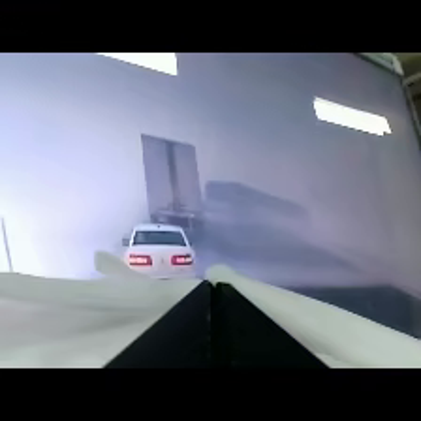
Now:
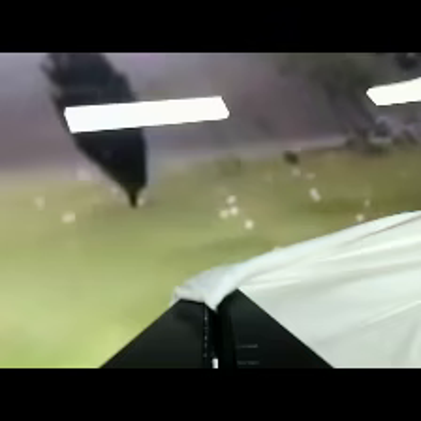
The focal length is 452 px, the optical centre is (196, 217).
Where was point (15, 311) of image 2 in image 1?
out of view
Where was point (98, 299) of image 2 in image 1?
out of view
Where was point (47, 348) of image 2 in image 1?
out of view
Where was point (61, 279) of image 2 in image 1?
out of view
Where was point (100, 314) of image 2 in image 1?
out of view
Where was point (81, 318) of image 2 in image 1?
out of view
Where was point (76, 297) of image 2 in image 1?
out of view
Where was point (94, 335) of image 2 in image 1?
out of view
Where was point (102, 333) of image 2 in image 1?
out of view
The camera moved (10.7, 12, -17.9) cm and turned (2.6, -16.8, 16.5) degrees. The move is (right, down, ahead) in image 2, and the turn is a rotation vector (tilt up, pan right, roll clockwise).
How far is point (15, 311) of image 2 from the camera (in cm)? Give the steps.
Same point in image 1: out of view, so can't triangulate
Estimated depth ≈ 49.5 cm
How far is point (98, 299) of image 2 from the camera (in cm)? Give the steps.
Same point in image 1: out of view, so can't triangulate
Estimated depth ≈ 52.8 cm
